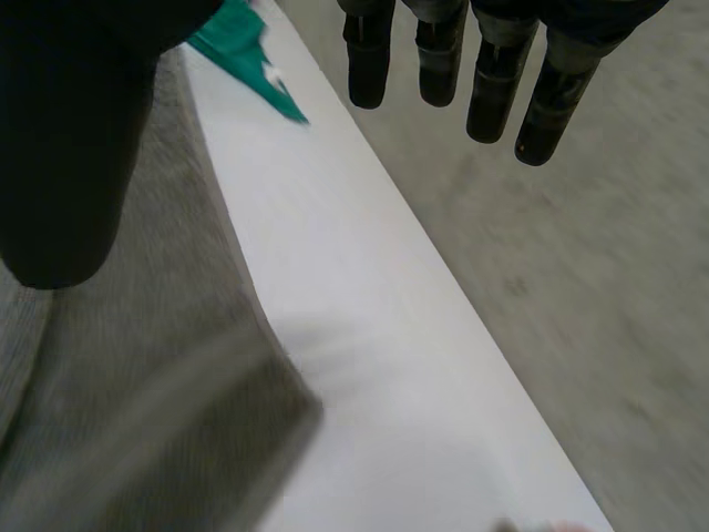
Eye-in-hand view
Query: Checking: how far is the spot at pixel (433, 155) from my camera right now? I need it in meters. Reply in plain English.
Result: 0.691 m or so.
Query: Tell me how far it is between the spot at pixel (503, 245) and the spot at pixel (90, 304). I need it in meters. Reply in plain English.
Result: approx 0.525 m
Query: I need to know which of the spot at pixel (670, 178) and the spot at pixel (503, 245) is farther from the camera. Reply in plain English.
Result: The spot at pixel (503, 245).
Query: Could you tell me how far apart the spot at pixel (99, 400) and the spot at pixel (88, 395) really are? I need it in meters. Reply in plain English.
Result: Roughly 0.006 m in a straight line.
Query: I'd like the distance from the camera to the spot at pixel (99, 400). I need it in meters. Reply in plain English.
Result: It's 0.235 m away.
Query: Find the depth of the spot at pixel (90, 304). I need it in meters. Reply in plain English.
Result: About 0.262 m.
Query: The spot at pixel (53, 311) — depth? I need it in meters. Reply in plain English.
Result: It's roughly 0.246 m from the lens.
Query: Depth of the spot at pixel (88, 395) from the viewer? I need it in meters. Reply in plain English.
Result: Its depth is about 0.233 m.
